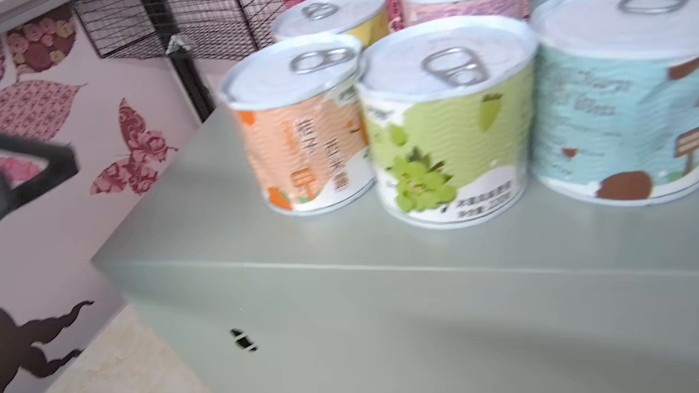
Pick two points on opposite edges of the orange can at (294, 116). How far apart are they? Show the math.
True size: about 9.6 cm
Edge pixels: (286, 37), (304, 214)
Size in pixels = sqrt((304 - 286)^2 + (214 - 37)^2) = 178 px
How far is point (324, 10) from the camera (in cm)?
25.9
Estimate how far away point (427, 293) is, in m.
0.173
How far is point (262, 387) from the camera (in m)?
0.292
